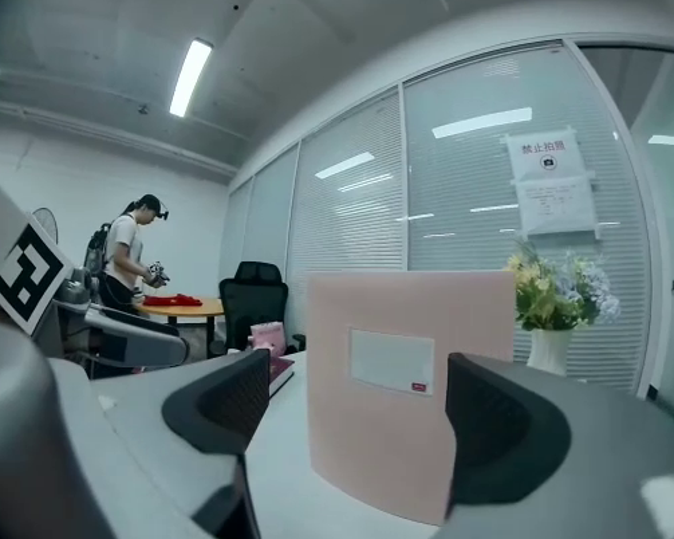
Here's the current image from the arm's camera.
[request] From this vantage point, how far off is the spot at 350,242 (m)?
[reply] 1.22
[request] How far away does the white label @ 390,360 sit from the point where this was shot (m)?
[reply] 0.19
[request] Which is closer to where the photo was taken from, the spot at 207,181 or the spot at 267,146?
[reply] spot at 267,146
[request] How far away from the viewer does the spot at 240,154 sit (m)?
[reply] 3.03
[request] Tell me how far into the scene the spot at 334,69 sits, measured from the camera. I need it in m.
[reply] 1.49
[request] Depth estimate for the spot at 507,137, please. I need it in m.
[reply] 0.60
[request] Say how far the white label @ 390,360 is from the spot at 350,242. I need it in m.
[reply] 1.06
[request] need distance the spot at 334,69 to the spot at 207,181
I need it in m.
[reply] 2.73
